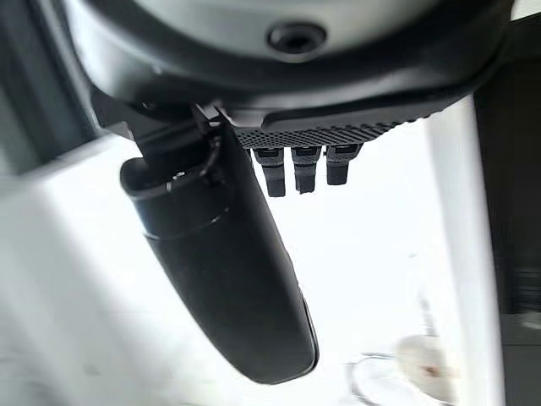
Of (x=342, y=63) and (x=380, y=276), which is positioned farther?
(x=380, y=276)

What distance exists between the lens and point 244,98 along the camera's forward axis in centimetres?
5.1

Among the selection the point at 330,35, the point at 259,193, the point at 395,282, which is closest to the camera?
the point at 330,35

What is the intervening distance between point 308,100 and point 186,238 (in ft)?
0.133

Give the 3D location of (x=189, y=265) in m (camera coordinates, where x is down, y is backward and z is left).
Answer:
(0.013, -0.063, 0.020)

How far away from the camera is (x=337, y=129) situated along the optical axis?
0.072 meters

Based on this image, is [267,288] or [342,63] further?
[267,288]

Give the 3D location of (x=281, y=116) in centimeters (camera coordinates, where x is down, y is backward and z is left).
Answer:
(-2.1, -5.6, -0.2)

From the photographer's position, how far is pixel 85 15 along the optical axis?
1.59 inches

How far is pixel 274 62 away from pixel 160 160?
0.103 feet

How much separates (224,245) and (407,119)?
5.3cm

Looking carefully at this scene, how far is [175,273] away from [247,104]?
4.4 centimetres

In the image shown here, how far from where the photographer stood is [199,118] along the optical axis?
0.055 meters

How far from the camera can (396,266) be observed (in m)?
0.865

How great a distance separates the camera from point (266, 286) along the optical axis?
6.9cm

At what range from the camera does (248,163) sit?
6.4 centimetres

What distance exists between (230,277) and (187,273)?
1.1 cm

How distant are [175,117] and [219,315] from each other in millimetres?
52

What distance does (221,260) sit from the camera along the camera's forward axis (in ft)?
0.208

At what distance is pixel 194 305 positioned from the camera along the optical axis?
69 millimetres

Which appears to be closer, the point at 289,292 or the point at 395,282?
the point at 289,292

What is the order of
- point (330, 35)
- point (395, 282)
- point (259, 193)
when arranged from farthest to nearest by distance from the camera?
point (395, 282) > point (259, 193) > point (330, 35)

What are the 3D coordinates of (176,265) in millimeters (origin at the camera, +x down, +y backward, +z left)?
(13, -63, 23)
